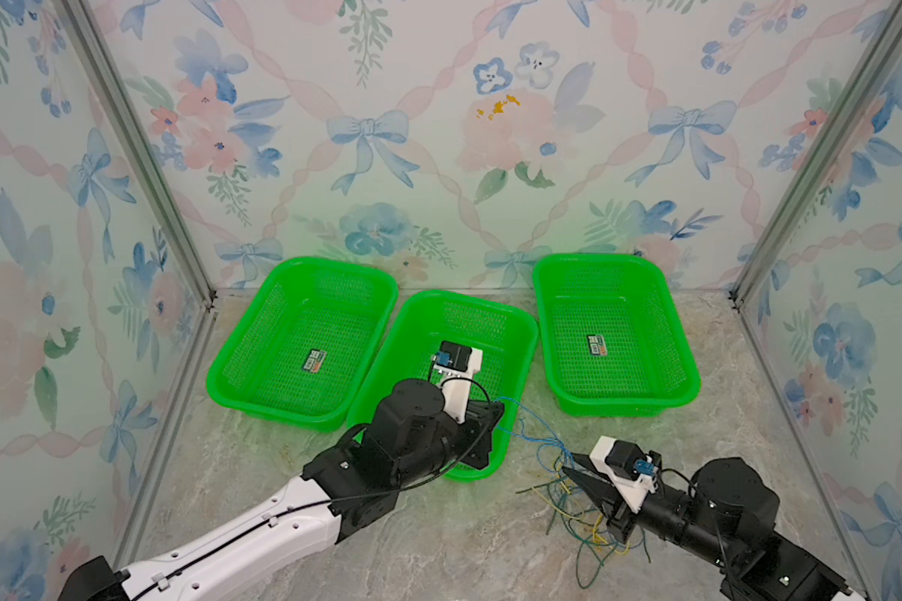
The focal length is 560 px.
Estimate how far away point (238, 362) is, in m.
1.034
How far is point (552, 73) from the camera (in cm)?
91.1
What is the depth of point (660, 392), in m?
1.062
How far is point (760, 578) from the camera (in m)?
0.546
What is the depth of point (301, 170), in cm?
104.3
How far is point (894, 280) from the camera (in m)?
0.856
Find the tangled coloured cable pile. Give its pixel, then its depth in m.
(568, 505), 0.916 m
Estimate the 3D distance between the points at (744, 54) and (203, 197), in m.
0.971
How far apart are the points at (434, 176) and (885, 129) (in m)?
0.734
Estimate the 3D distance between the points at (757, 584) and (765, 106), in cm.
78.5
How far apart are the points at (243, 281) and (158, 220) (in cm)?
22.0
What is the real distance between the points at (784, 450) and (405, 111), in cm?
89.4
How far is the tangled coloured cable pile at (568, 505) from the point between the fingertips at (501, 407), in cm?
27.6
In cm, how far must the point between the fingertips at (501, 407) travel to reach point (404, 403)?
22.2
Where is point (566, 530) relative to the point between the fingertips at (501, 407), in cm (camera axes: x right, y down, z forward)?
11.6, 20.6, 12.7
